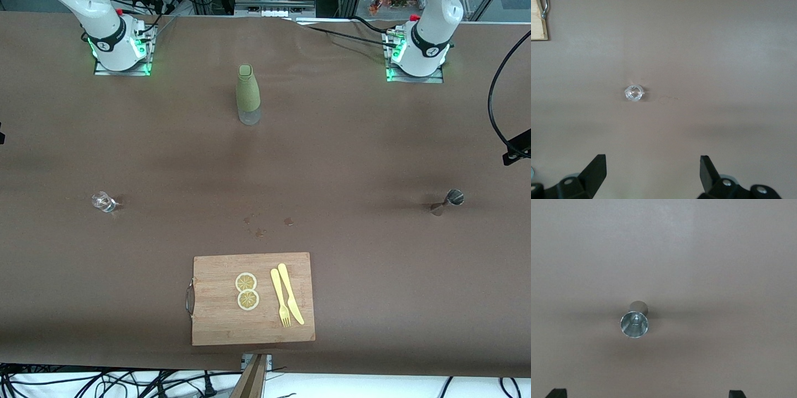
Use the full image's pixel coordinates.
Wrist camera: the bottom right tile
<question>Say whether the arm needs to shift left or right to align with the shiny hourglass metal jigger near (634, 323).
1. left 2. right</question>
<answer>1</answer>
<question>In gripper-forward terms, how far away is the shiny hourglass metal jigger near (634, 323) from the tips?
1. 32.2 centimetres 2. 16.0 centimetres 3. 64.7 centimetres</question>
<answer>1</answer>
